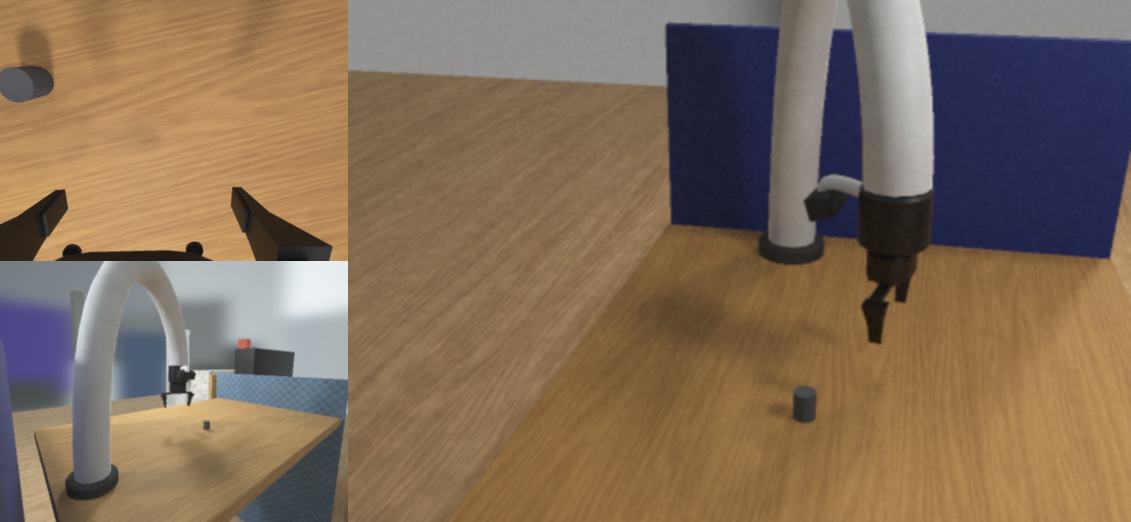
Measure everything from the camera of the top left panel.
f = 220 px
what depth is the cap at (25, 83) at
(in cm) Reply in plain English.
It's roughly 13.9 cm from the lens.

Can you tell how far the surface at (139, 21) is from the camera in cm? Reply in plain English.
15.7 cm, roughly.

How far off is the surface at (115, 46) from whoever took this picture in cm? Reply in plain English.
Somewhere near 16.1 cm.

Is the separation between the surface at (71, 192) and the camera under 7.9 cm? Answer yes or no.
No.

How far away does the surface at (143, 170) sit from the point where this was shot in cm? Reply in plain English.
The camera is 19.2 cm from the surface at (143, 170).

What's the z-distance of the surface at (232, 214) from the camera in cm? Reply in plain English.
21.1 cm or so.

distance from the cap at (25, 83) to the surface at (128, 68) in cm? Reply in plain English.
Estimated: 6.7 cm.

